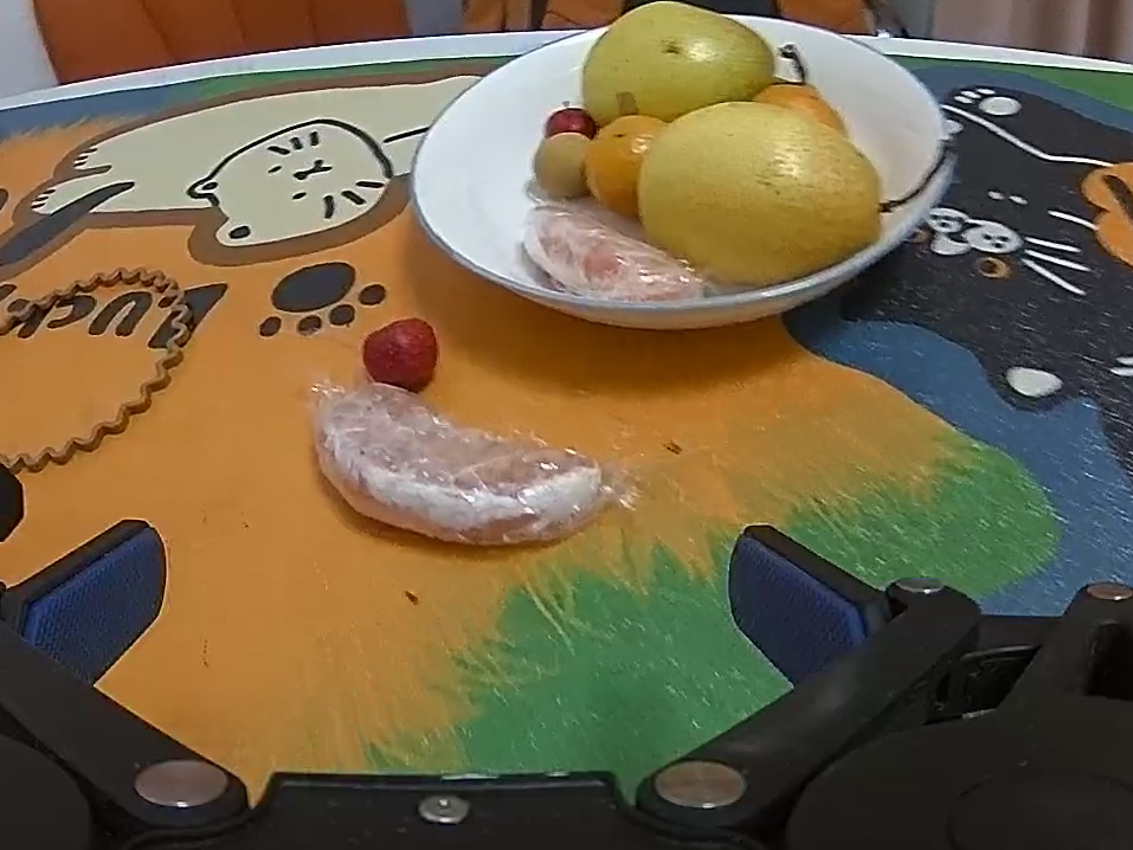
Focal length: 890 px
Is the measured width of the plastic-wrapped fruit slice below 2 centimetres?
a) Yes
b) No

b)

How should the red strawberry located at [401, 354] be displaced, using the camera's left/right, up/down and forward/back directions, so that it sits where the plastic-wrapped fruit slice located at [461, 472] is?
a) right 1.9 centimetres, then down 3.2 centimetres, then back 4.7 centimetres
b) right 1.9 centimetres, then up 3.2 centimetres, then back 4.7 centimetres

a)

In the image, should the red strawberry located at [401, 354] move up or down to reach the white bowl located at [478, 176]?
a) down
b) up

b)

